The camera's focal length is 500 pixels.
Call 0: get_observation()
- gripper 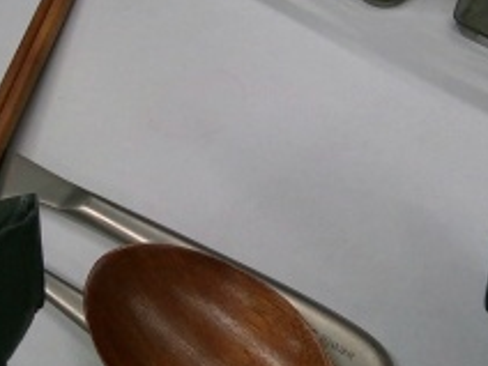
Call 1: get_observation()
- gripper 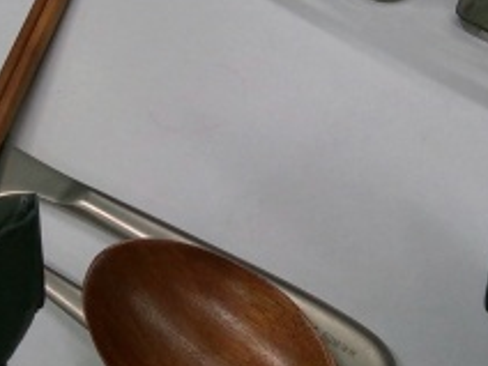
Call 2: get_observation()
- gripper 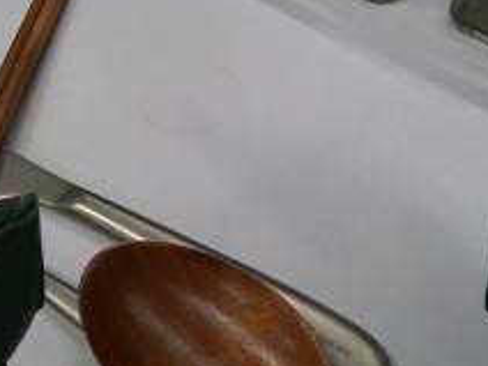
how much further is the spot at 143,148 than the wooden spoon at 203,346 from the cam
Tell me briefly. The gap is 6.5 cm.
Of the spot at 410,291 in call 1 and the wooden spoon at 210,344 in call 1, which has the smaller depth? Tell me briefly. The wooden spoon at 210,344 in call 1 is nearer.
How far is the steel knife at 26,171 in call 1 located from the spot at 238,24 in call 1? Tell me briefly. I'd say 11.1 cm.
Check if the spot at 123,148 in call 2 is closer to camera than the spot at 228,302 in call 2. No.
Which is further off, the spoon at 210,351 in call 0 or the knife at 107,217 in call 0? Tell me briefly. The knife is the more distant one.
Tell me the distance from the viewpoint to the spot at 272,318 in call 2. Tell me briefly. It's roughly 12.1 cm from the lens.
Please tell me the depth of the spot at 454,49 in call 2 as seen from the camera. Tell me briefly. That's 19.9 cm.
